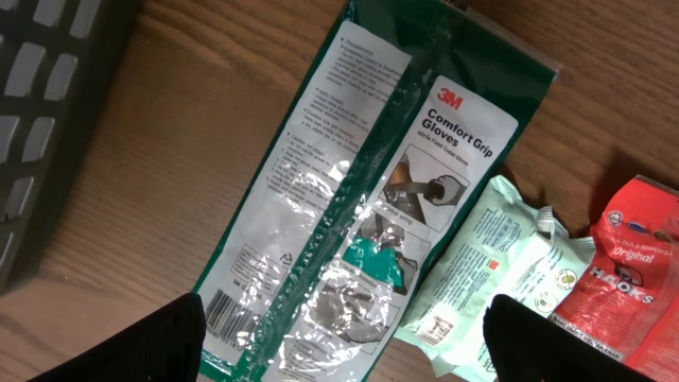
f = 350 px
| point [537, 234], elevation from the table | 25mm |
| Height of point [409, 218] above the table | 19mm |
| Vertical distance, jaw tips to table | 144mm |
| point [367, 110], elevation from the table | 16mm |
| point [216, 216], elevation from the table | 0mm |
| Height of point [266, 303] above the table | 15mm |
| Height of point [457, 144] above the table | 16mm |
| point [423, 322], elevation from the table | 20mm |
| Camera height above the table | 235mm |
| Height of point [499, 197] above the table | 17mm |
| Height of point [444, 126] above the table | 17mm |
